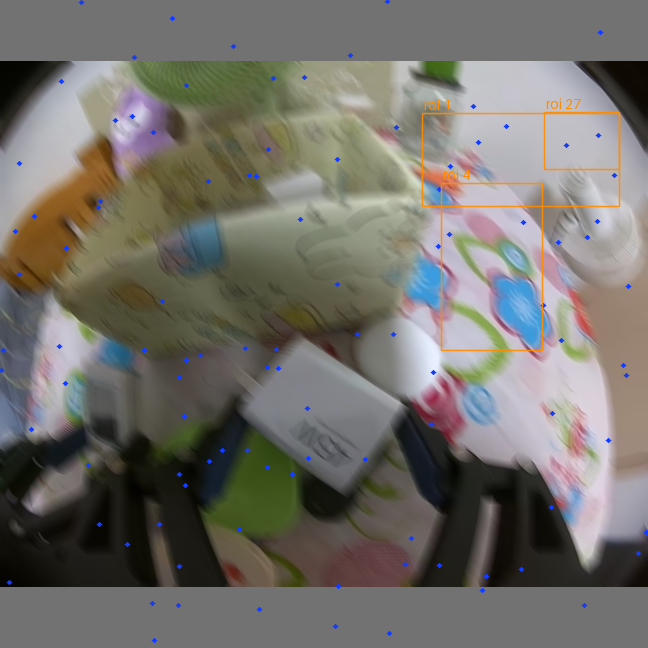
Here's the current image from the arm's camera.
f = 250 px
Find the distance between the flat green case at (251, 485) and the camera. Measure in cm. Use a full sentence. Along the camera's viewing axis, the flat green case at (251, 485) is 12.3 cm out.
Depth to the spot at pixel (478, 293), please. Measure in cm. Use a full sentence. Seen from the camera, the spot at pixel (478, 293) lies at a depth of 17.4 cm.
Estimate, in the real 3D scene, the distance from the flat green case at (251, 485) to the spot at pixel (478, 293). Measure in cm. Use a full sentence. A straight line from the flat green case at (251, 485) to the spot at pixel (478, 293) would be 21.5 cm long.
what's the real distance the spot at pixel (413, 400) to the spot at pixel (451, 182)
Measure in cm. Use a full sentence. The actual distance between the spot at pixel (413, 400) and the spot at pixel (451, 182) is close to 28.4 cm.
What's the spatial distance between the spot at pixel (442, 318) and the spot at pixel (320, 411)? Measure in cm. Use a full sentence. The distance from the spot at pixel (442, 318) to the spot at pixel (320, 411) is 12.1 cm.
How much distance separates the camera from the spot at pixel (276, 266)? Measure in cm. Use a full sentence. The distance between the lens and the spot at pixel (276, 266) is 9.5 cm.
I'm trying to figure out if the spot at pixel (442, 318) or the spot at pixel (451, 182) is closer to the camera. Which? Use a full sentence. Comparing the spot at pixel (442, 318) with the spot at pixel (451, 182), the nearer to the camera is the spot at pixel (442, 318).
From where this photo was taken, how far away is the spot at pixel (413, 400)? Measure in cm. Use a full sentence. The camera depth at the spot at pixel (413, 400) is 14.5 cm.
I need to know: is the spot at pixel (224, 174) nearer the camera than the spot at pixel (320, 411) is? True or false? false
